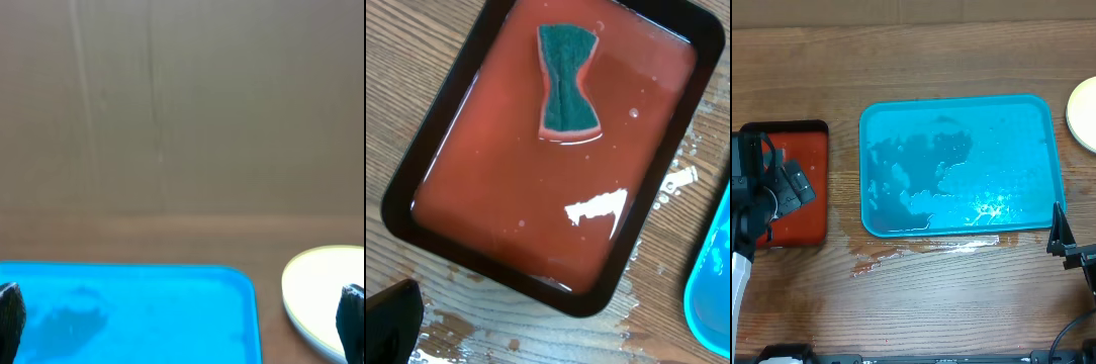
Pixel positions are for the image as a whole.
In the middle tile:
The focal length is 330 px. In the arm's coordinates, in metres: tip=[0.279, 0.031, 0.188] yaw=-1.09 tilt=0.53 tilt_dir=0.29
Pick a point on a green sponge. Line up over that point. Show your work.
Green sponge: at (565, 84)
Where the gripper would land: (554, 235)
Error right in the image ≈ 0.006 m
Error up in the image ≈ 0.124 m
Image right, in the arm's axes = (cos(yaw), sin(yaw)) = (cos(-1.09), sin(-1.09)) = (0.462, -0.887)
Image up, in the arm's axes = (-sin(yaw), cos(yaw)) = (0.887, 0.462)
Move = error right · image right + error up · image up = 0.006 · (0.462, -0.887) + 0.124 · (0.887, 0.462) = (0.113, 0.052) m
Target = tip + move = (0.279, 0.031) + (0.113, 0.052) = (0.392, 0.083) m
Distance to move = √(0.113² + 0.052²) = 0.124 m
Lined up before moving (within 0.02 m)? 0.124 ≥ 0.02, so no
